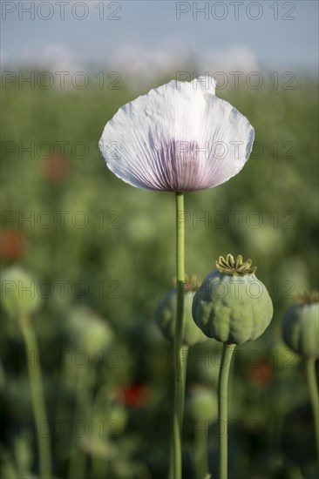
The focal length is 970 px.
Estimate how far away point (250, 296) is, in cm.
51.4
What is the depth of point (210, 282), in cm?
51.0
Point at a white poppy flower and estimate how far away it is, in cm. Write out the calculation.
Position in the image: (177, 138)
Edges: (100, 146), (254, 131)
Size in pixels = √((254 - 100)² + (146 - 131)²) = 155 px
True size ≈ 8.3 cm
Depth = focal length × true size / size in pixels = 970 × 8.3 / 155 = 51.9 cm
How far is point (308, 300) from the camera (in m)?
0.636
